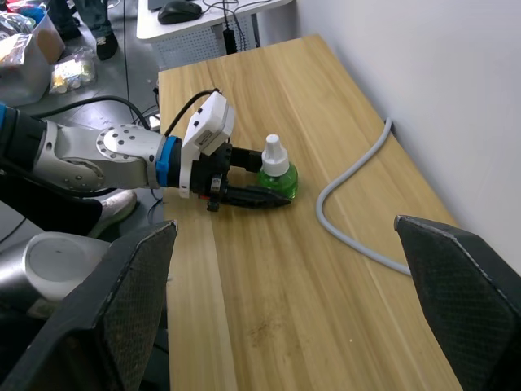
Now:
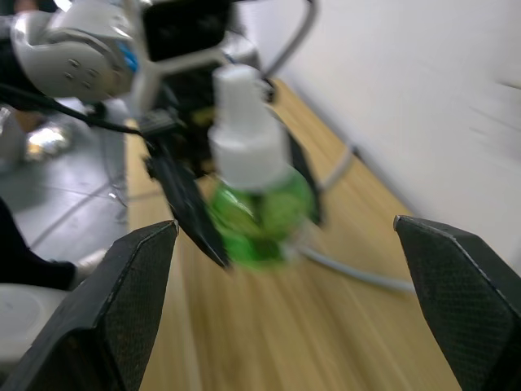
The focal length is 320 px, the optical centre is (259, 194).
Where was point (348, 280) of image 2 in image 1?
[371, 263]
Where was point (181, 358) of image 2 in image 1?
[213, 319]
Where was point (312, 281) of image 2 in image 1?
[337, 260]
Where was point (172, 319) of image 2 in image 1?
[205, 283]
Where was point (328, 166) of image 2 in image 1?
[363, 143]
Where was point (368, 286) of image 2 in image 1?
[390, 271]
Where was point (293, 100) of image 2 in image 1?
[332, 63]
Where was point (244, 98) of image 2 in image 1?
moved
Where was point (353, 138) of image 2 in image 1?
[392, 114]
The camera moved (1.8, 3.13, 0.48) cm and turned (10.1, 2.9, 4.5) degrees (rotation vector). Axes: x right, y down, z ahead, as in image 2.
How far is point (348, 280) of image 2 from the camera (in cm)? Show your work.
In image 1: (371, 263)
Lens distortion: small
Corrected for the turn = (371, 263) rotated by (-10.1, -2.9, -4.5) degrees = (366, 314)
Shift in y = 314 − 280 = 34 px
Pixels from centre = 314 − 194 = 120 px
Depth = (focal length × move down − pixels from centre × move ahead) ÷ shift = (320 × 3.13 − 120 × 0.48) ÷ 34 = (1001.6 − 57.6) ÷ 34 = 944 ÷ 34 = 27.8 cm
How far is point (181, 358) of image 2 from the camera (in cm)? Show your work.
In image 1: (213, 319)
Lens distortion: small
Corrected for the turn = (213, 319) rotated by (-10.1, -2.9, -4.5) degrees = (205, 395)
Shift in y = 395 − 358 = 37 px
Pixels from centre = 395 − 194 = 201 px
Depth = (focal length × move down − pixels from centre × move ahead) ÷ shift = (320 × 3.13 − 201 × 0.48) ÷ 37 = (1001.6 − 96.48) ÷ 37 = 905.12 ÷ 37 = 24.5 cm
